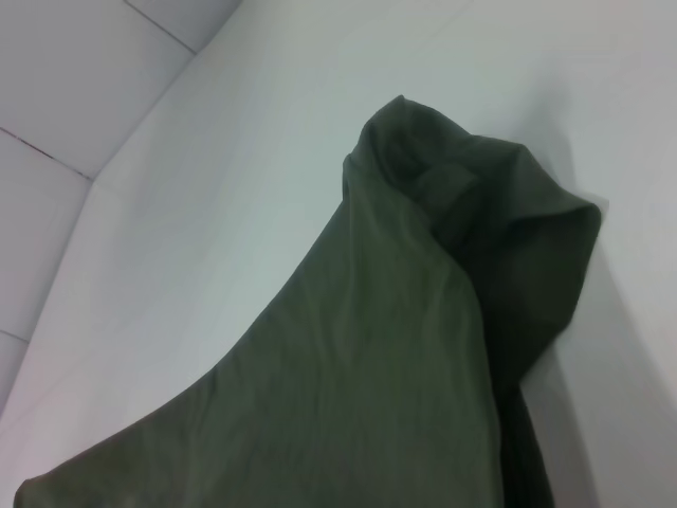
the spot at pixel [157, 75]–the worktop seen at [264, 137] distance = 56.2 cm.
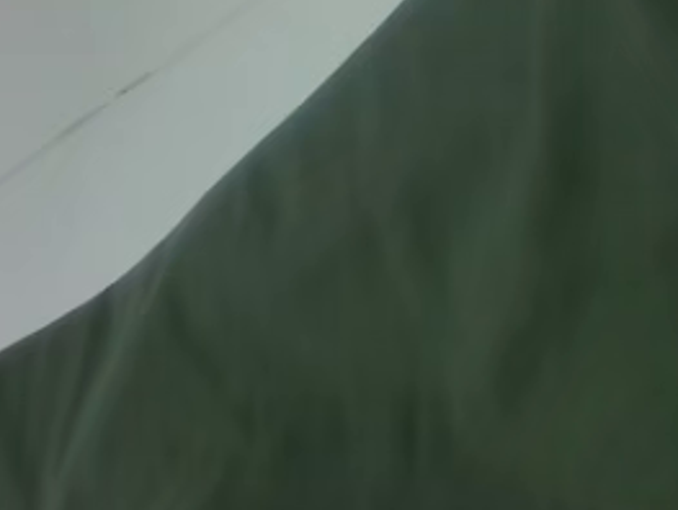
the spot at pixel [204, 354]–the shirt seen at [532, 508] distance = 13.8 cm.
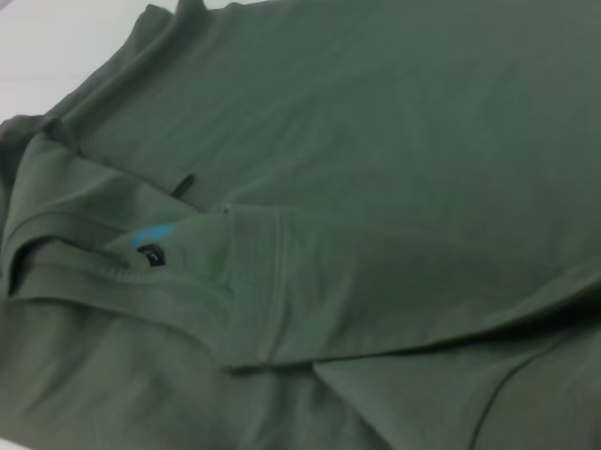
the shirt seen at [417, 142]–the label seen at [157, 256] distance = 16.1 cm.
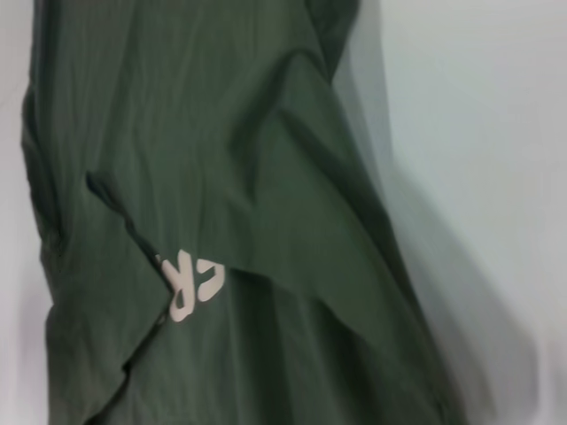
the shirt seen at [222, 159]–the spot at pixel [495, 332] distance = 17.3 cm.
